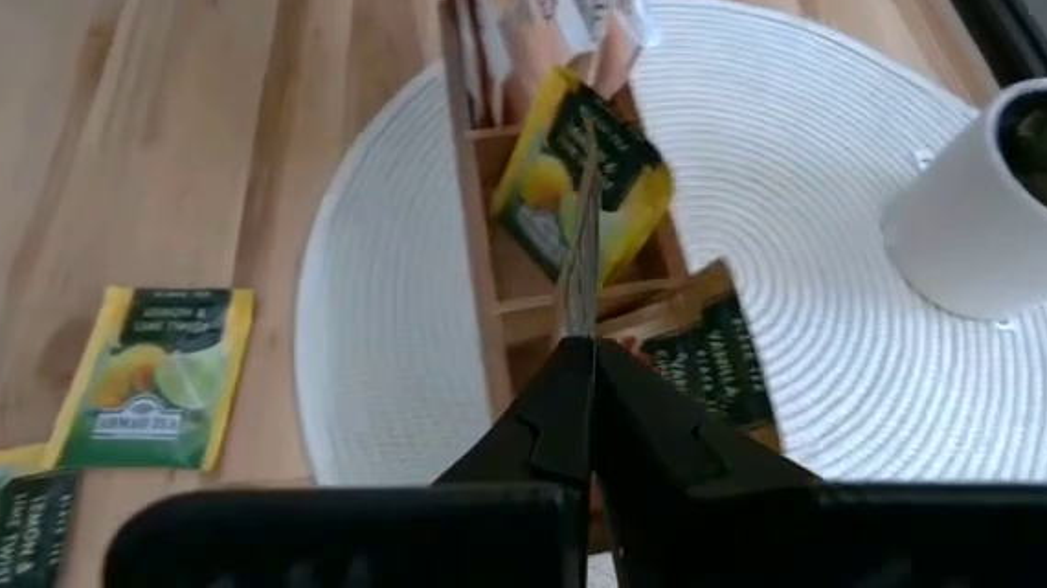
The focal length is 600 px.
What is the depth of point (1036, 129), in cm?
22.0
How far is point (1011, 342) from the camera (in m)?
0.257
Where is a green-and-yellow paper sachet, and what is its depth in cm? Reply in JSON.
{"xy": [147, 405], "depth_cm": 23.5}
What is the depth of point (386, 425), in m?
0.238
